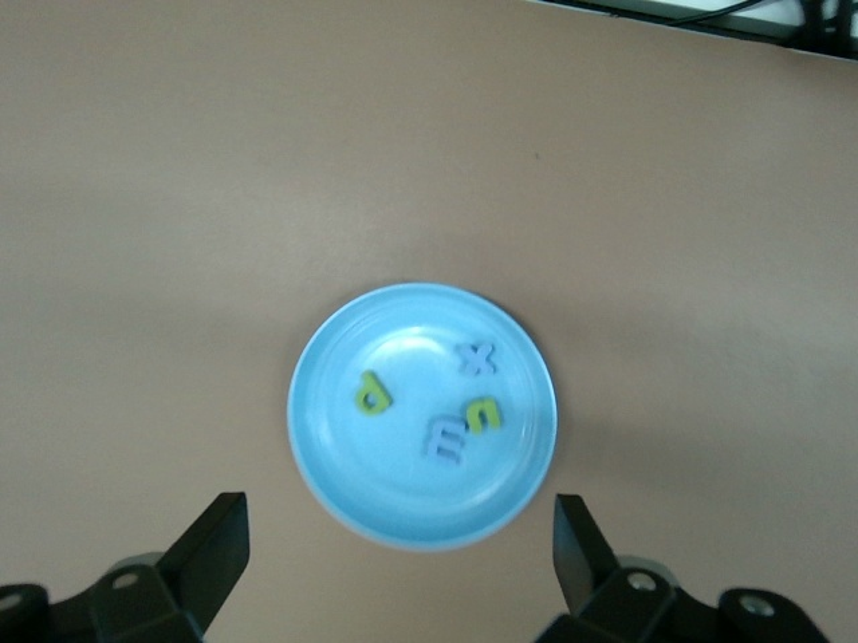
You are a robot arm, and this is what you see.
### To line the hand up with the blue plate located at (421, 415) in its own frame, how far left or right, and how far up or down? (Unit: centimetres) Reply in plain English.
Move the gripper 0.1 cm to the right and 2.8 cm down.

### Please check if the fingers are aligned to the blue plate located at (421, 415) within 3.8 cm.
yes

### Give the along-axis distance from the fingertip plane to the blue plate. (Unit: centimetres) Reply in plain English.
That'd be 23.8 cm.

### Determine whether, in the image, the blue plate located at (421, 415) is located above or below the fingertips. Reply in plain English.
The blue plate located at (421, 415) appears above the fingertips in the image.

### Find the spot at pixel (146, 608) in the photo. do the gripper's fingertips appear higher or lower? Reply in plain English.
The gripper's fingertips are higher in the photo.

